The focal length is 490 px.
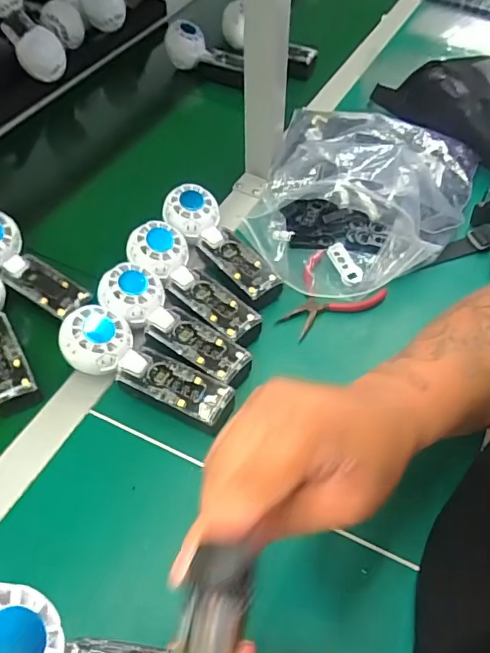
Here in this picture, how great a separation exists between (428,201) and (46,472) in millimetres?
523

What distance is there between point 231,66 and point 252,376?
603 millimetres

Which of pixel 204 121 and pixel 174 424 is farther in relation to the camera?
pixel 204 121

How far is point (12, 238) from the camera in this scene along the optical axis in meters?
0.558

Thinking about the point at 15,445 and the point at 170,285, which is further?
the point at 170,285

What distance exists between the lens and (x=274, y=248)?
0.614m

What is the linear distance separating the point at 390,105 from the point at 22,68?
557 mm

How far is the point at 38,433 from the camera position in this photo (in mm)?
451

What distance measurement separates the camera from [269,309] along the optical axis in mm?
538

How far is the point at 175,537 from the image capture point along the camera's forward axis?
1.285 feet

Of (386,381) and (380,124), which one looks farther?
(380,124)

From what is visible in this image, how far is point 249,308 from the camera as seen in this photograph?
1.709 ft

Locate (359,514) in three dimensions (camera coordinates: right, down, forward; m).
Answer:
(0.059, 0.097, 0.237)

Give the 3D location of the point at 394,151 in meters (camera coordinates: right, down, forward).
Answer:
(0.157, -0.177, 0.537)

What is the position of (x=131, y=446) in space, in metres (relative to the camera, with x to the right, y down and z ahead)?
(-0.103, 0.112, 0.443)

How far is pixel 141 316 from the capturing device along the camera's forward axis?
50.0 centimetres

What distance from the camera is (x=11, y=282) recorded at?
1.804 feet

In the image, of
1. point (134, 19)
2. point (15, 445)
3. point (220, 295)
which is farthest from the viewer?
point (134, 19)

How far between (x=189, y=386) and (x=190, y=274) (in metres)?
0.138

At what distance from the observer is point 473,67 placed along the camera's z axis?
0.738 meters

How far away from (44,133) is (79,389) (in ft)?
1.814

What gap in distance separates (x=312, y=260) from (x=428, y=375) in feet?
1.002

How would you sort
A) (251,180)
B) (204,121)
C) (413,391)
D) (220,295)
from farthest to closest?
(204,121)
(251,180)
(220,295)
(413,391)
